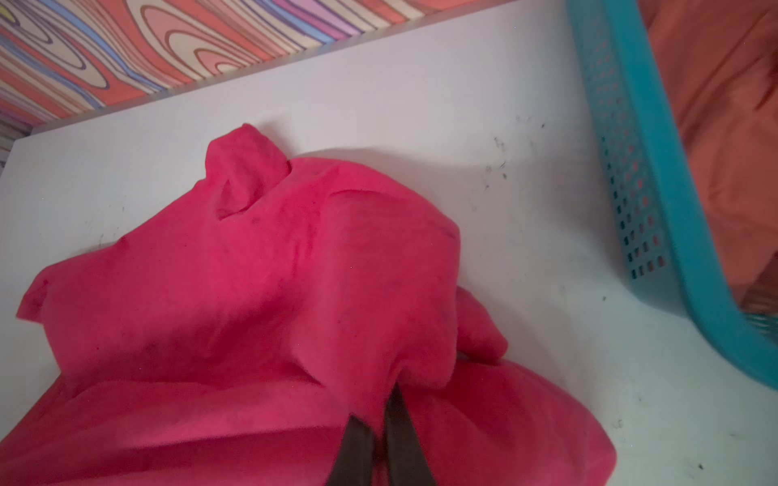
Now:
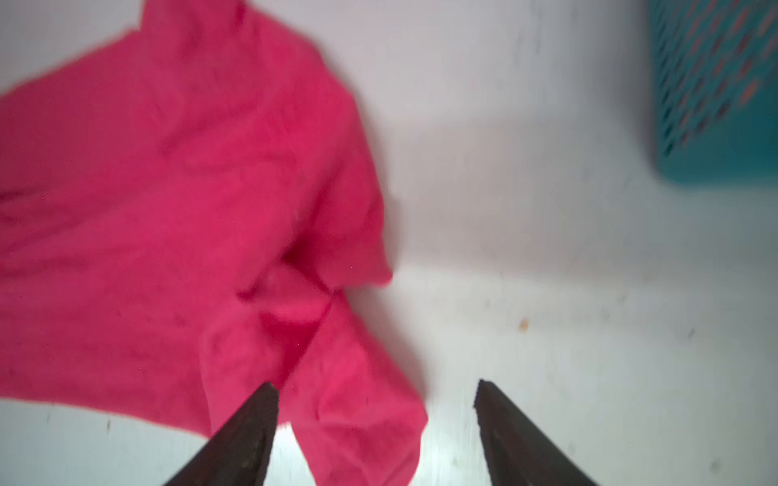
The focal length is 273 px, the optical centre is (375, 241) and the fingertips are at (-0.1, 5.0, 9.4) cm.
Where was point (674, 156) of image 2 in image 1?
[637, 282]
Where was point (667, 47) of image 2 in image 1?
[620, 191]
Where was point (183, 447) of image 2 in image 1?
out of view
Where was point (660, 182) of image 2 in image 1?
[634, 300]
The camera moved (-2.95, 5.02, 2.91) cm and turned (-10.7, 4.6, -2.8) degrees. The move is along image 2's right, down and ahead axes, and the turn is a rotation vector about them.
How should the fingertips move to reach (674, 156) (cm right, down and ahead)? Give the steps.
In image 1: (637, 282)
Lens distortion: small, but non-square pixels can throw off triangulation
Depth by eye: about 16.4 cm
Right of the camera: about 18.0 cm
Down from the camera: about -4.8 cm
Offset = (right, down, depth) - fingertips = (18.0, -4.8, 16.4) - (-0.1, 5.0, 9.4) = (18.1, -9.8, 7.0) cm
Between the fingers? no
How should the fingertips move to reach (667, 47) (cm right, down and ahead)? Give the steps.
In image 1: (620, 191)
Lens distortion: small, but non-square pixels can throw off triangulation
Depth by eye: about 16.8 cm
Right of the camera: about 18.1 cm
Down from the camera: about -11.2 cm
Offset = (right, down, depth) - fingertips = (18.1, -11.2, 16.8) - (-0.1, 5.0, 9.4) = (18.2, -16.2, 7.4) cm
Between the fingers? no
